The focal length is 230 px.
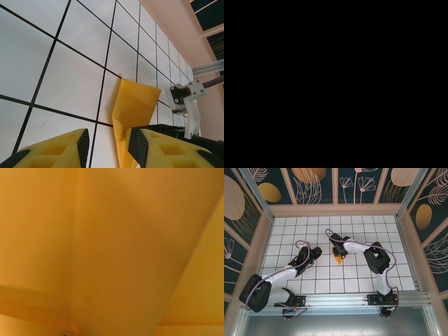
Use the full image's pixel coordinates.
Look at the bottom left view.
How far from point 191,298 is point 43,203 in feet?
0.230

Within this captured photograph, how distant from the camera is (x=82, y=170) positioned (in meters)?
0.089

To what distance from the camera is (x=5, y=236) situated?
3.42 inches

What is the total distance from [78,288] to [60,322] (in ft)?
0.054

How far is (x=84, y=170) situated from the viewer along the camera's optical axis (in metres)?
0.088

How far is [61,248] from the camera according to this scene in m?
0.093

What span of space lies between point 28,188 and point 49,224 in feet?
0.052

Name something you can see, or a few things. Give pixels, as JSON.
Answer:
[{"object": "narrow orange-yellow paper plane", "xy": [97, 223]}]

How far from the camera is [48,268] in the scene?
0.093 meters

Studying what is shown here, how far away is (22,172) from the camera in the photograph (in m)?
0.086

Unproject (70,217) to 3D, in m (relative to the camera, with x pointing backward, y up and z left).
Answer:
(-0.093, 0.014, 0.017)

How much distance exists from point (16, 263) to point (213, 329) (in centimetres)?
8.4

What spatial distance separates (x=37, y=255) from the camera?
3.60 inches

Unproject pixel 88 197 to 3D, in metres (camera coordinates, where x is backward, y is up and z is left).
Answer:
(-0.087, 0.020, 0.009)

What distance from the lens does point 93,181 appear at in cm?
8.4
